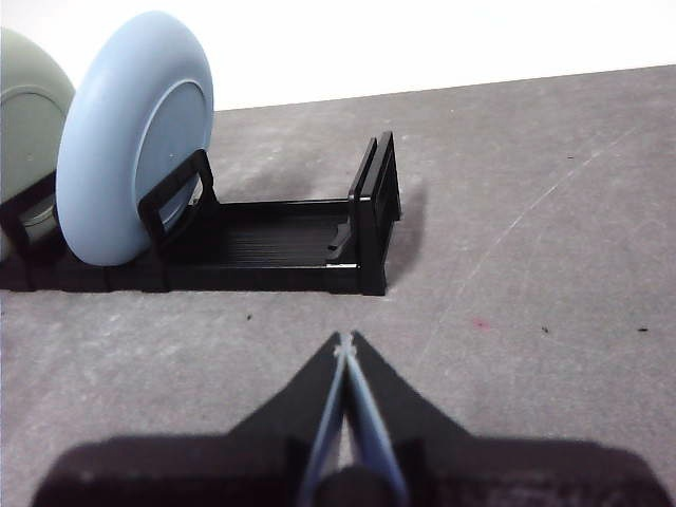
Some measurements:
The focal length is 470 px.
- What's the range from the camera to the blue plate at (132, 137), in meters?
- About 0.31 meters
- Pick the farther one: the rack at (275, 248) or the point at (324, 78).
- The point at (324, 78)
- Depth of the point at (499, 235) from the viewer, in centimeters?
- About 38 centimeters
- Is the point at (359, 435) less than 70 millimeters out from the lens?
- No
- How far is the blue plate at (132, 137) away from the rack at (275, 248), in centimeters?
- About 14 centimeters
